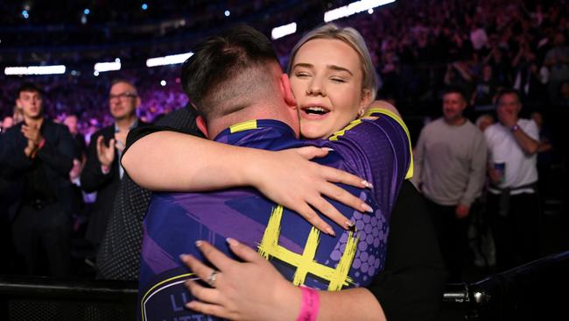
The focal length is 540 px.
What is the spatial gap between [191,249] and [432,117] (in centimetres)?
895

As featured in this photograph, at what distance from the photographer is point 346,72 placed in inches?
68.0

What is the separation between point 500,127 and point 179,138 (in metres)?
5.13

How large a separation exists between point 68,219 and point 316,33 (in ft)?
12.6

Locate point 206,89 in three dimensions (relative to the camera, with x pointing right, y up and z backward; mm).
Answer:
(-187, 170, -1292)

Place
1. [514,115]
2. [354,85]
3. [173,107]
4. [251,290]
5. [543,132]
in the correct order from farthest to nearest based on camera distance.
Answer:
[173,107] > [543,132] > [514,115] > [354,85] > [251,290]

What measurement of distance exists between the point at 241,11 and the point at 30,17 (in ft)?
50.3

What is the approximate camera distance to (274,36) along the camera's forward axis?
78.7 ft

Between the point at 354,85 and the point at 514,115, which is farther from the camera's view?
the point at 514,115

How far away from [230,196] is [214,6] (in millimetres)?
32465

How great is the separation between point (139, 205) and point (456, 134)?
4354 mm

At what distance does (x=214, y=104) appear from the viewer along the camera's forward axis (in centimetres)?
129

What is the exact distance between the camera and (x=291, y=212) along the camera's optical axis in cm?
118

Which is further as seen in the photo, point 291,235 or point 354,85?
point 354,85

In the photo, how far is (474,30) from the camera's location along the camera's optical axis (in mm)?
10961

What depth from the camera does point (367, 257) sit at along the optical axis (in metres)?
1.23

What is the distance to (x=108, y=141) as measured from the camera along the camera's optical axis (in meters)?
4.42

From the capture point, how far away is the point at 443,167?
221 inches

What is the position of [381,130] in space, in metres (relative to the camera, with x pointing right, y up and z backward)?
(0.25, 0.08, -1.38)

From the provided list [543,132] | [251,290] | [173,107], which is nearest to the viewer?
[251,290]

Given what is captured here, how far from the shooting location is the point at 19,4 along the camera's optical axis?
3522 cm

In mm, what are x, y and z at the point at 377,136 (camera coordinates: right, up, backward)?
(230, 59, -1338)

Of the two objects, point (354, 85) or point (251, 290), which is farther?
point (354, 85)
